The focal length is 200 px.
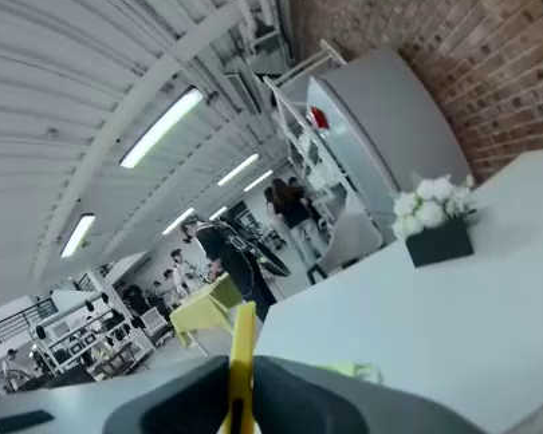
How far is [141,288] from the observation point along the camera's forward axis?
4.099 m

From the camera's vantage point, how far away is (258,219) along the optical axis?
4.927m

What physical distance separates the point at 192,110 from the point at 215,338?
11.109 ft

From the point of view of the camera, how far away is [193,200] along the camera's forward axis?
4.650 meters

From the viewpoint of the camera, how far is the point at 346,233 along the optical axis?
1283 mm

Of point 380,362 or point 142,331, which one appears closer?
point 380,362

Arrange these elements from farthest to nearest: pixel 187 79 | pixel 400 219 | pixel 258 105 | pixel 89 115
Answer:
1. pixel 258 105
2. pixel 187 79
3. pixel 89 115
4. pixel 400 219

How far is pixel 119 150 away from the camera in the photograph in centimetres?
225.5

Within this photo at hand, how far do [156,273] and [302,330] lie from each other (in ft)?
15.466

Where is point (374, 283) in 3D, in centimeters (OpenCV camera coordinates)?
(27.3, 16.3, 49.1)

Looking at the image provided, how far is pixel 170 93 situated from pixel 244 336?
9.106ft

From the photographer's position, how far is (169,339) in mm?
3873

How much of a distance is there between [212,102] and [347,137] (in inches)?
67.61

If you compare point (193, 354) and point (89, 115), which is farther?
point (193, 354)

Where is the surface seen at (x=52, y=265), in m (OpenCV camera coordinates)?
(-4.327, 0.776, 2.610)

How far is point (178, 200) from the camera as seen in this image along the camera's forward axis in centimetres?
443.6

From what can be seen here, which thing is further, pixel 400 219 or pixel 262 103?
pixel 262 103

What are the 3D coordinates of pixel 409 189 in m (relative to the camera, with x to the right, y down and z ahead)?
(0.705, -0.159, 0.975)

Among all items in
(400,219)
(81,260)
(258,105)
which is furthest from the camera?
(81,260)

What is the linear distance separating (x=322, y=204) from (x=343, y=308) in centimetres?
210.6

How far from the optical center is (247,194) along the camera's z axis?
4.850m

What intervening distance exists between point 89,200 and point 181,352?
297.0 cm

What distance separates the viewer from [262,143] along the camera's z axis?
4.548 metres
